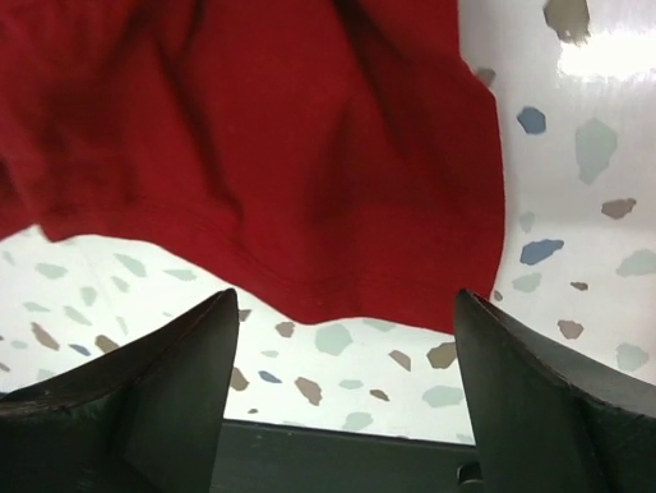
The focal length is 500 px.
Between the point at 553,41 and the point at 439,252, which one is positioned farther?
the point at 439,252

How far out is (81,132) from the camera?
162 millimetres

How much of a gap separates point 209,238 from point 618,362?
17.1 centimetres

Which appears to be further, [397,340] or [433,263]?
[397,340]

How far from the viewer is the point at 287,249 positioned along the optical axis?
0.187 meters

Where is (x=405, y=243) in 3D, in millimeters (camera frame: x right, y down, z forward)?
(28, -1, 183)

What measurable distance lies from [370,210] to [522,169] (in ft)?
0.172

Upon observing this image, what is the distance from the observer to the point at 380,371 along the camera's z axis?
9.13 inches

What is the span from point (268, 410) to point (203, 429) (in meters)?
0.162

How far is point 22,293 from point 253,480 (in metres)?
0.170

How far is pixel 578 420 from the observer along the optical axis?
0.224ft

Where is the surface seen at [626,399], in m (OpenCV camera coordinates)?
(0.043, 0.022, 0.070)

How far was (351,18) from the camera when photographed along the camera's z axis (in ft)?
0.456

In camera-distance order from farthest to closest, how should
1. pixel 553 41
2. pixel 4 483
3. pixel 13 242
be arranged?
pixel 13 242 → pixel 553 41 → pixel 4 483

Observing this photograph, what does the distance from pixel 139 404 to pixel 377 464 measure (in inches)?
8.59

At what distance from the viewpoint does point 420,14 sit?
0.427ft

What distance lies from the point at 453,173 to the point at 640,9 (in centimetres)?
6.7

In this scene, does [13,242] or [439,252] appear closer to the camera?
[439,252]

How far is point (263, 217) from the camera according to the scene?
0.183m

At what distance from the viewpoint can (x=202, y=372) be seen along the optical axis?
0.375 feet

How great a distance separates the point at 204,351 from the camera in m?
0.116

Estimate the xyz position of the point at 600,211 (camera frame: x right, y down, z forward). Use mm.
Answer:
(91, -12, 162)

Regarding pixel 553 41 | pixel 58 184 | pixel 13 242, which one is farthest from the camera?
pixel 13 242
